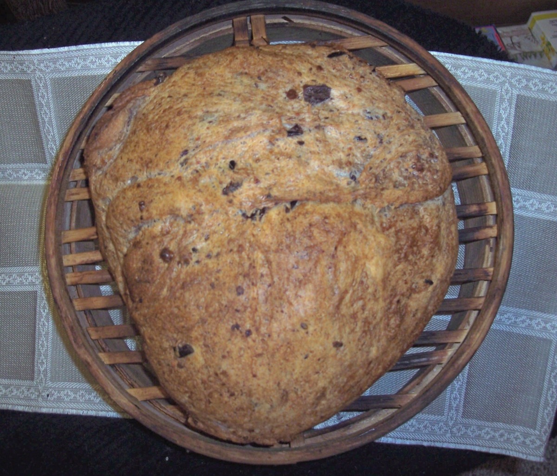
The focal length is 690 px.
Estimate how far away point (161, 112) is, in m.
0.47
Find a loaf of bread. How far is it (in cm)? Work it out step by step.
Pixel: (271, 231)
Opposite edges: (249, 47), (293, 434)
Size in pixels = sqrt((293 - 249)**2 + (434 - 47)**2) = 389 px
True size ~ 25.5 cm
Depth = focal length * true size / size in pixels = 690 * 25.5 / 389 = 45.2 cm
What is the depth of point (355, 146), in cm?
45.5
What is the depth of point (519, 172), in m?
0.59
